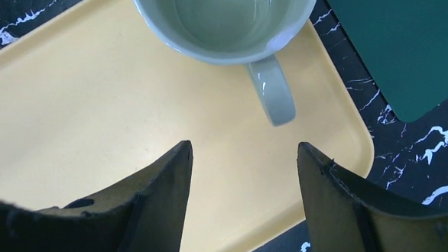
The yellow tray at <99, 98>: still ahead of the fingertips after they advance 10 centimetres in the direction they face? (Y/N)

N

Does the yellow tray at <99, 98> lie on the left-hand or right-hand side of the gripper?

left

